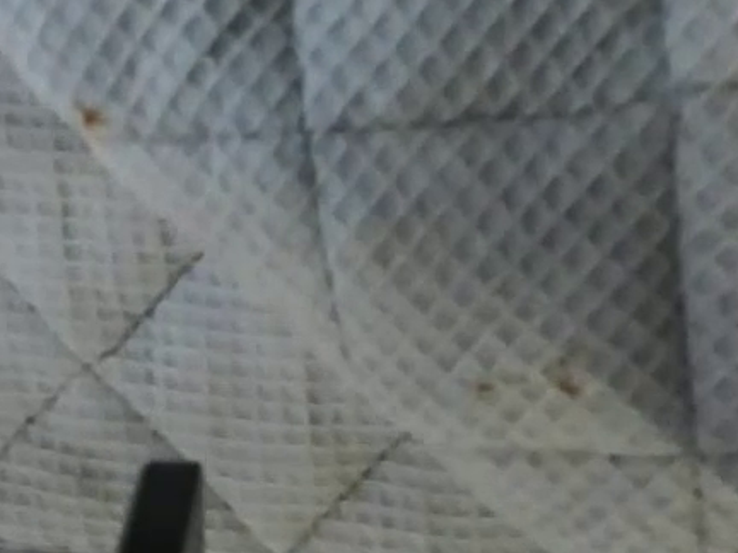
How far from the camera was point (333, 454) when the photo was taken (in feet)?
0.760

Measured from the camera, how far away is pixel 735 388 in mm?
176

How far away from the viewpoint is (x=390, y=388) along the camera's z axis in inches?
7.30

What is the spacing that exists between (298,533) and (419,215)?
86mm

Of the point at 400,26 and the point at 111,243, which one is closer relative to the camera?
the point at 400,26

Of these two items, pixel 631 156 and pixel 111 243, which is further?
pixel 111 243

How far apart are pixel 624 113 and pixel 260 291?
0.058 metres

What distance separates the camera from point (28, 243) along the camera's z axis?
23.2 cm

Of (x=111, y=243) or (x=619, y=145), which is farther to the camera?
(x=111, y=243)

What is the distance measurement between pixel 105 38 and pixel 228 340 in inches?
2.81

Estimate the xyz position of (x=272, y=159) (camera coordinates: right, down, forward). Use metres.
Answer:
(-0.014, -0.016, 0.178)

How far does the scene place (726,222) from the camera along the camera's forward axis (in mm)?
173

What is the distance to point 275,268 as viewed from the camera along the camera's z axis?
18.3 centimetres

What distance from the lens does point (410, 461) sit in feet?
0.753

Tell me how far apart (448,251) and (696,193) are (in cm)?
3.4

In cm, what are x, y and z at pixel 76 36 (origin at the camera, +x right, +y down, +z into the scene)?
(-4.1, -3.3, 17.5)

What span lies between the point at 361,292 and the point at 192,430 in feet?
0.221

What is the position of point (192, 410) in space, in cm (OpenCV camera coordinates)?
(-3.3, 2.5, 23.3)

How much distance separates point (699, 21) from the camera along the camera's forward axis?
17.0 cm

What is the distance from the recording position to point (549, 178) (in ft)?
0.571

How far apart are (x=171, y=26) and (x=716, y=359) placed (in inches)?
3.46
